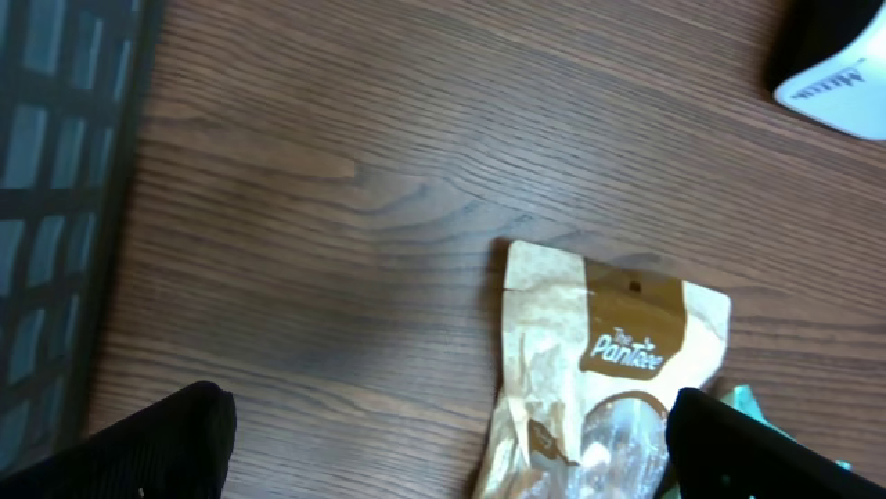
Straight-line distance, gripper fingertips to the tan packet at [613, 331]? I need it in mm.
166 mm
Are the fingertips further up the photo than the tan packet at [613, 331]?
no
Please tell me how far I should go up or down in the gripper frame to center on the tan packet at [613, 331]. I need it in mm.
down by 69 mm
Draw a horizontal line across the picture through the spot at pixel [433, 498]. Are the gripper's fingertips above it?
yes
